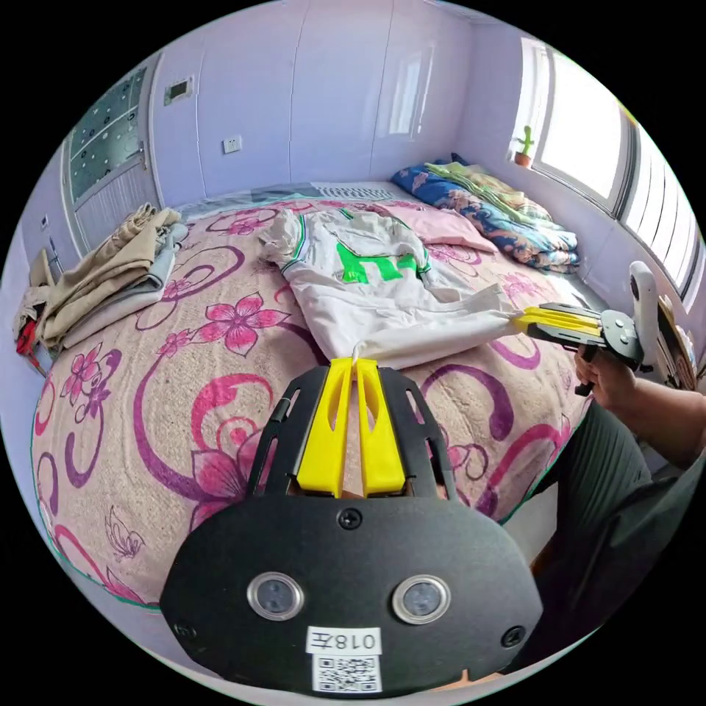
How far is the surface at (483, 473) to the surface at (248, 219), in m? 0.976 m
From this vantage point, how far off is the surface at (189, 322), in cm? 29.3 cm
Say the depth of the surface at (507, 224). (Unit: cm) 68.0 cm
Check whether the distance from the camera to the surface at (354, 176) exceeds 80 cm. yes
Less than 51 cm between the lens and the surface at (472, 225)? no
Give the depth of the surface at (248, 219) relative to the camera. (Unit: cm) 61.7 cm
